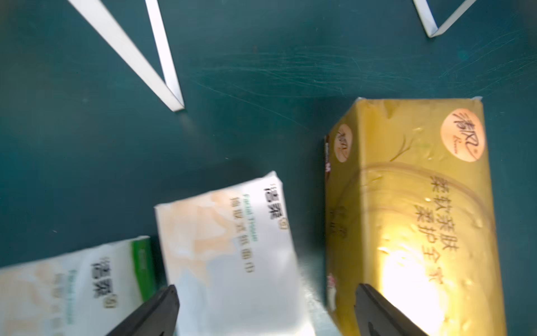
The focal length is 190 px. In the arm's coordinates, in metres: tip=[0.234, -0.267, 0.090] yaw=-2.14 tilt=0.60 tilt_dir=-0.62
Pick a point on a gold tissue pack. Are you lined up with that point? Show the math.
Gold tissue pack: pixel (411, 225)
Spot straight below the gripper: (264, 266)
Gap right in the image ≈ 0.085 m
Gap up in the image ≈ 0.026 m
Image right, in the arm's axes = (cos(yaw), sin(yaw)) = (cos(-2.14), sin(-2.14)) = (-0.539, -0.842)
Image up, in the arm's axes = (-sin(yaw), cos(yaw)) = (0.842, -0.539)
Move = gap right * image right + gap up * image up = 0.085 * (-0.539, -0.842) + 0.026 * (0.842, -0.539) = (-0.024, -0.086) m
Target = tip + move = (0.234, -0.267) + (-0.024, -0.086) = (0.210, -0.353) m
Distance to move = sqrt((-0.024)^2 + (-0.086)^2) = 0.089 m
Lined up (within 0.02 m)? 0.089 >= 0.02, so no
